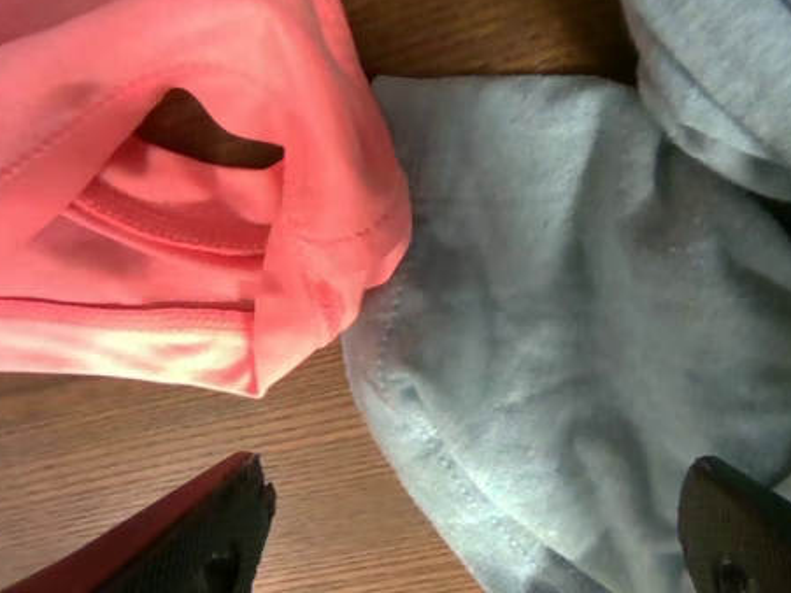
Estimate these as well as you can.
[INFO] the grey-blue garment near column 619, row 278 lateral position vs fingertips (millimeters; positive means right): +30
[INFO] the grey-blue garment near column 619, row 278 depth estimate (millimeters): 118
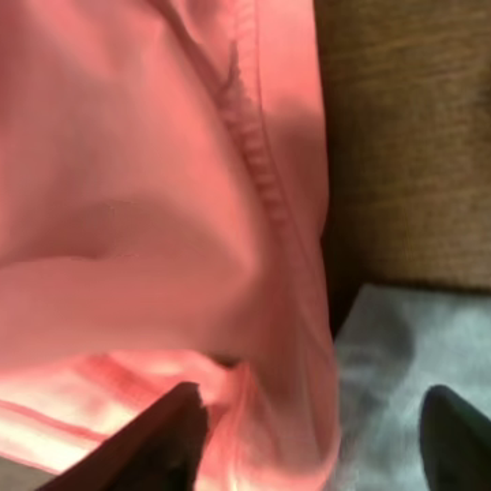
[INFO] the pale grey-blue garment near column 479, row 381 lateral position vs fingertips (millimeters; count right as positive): +41
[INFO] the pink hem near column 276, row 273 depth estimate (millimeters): 108
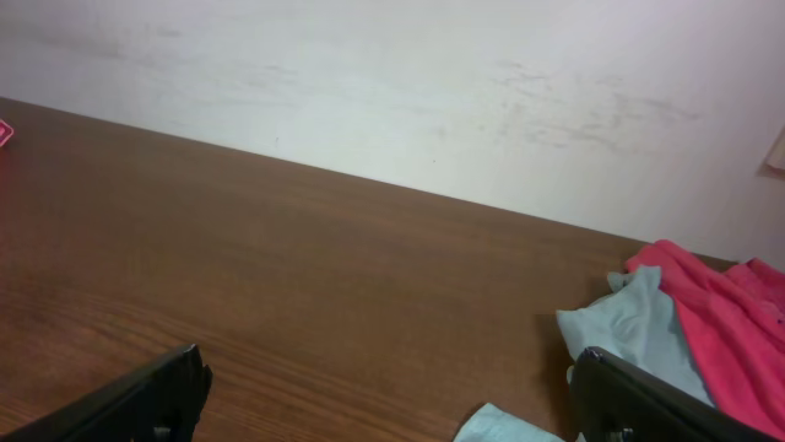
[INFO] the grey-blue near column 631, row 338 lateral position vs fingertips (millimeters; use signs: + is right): +206
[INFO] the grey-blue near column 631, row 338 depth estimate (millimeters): 338
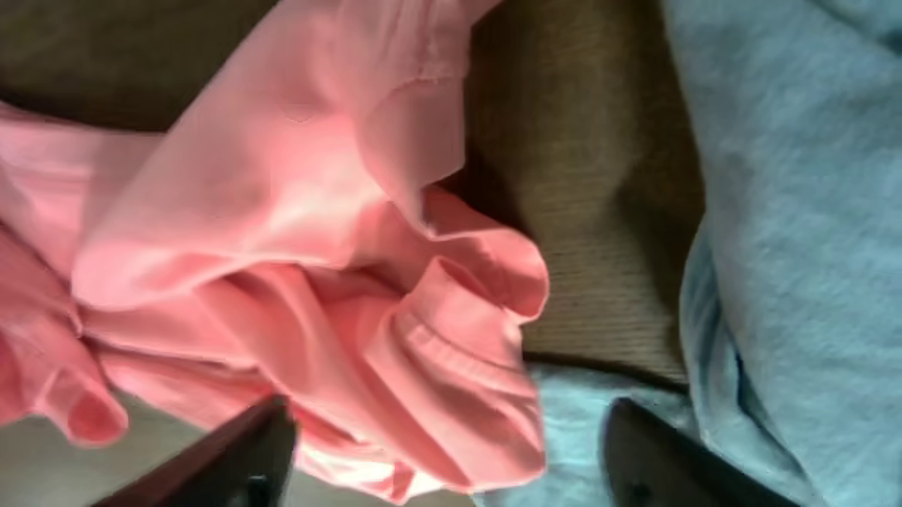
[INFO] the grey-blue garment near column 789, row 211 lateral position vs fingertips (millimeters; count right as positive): +58
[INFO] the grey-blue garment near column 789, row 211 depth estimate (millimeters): 76
